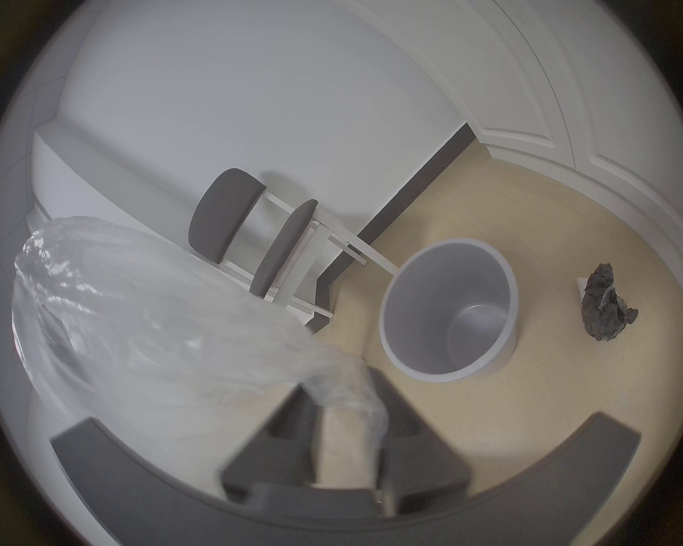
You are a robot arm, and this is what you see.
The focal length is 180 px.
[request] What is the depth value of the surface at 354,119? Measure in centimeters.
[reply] 61.6 cm
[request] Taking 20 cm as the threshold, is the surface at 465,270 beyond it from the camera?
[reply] yes
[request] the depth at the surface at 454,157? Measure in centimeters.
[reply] 69.9 cm
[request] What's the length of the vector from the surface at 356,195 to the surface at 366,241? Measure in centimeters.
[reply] 25.5 cm
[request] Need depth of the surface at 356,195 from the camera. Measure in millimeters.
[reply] 828 mm
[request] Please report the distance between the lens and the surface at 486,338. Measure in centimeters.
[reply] 33.7 cm
